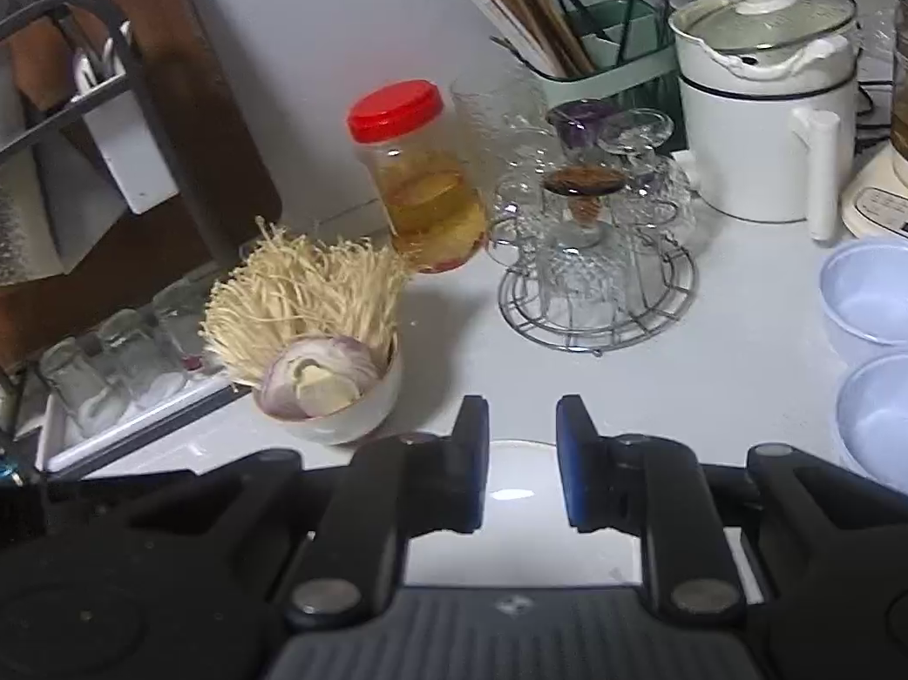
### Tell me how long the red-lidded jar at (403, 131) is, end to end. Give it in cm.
about 18.6 cm

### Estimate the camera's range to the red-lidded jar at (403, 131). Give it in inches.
about 22.2 in

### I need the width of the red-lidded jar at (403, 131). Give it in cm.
about 8.4 cm

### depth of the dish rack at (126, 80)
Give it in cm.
about 38.8 cm

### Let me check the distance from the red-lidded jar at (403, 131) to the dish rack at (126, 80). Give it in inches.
about 9.8 in

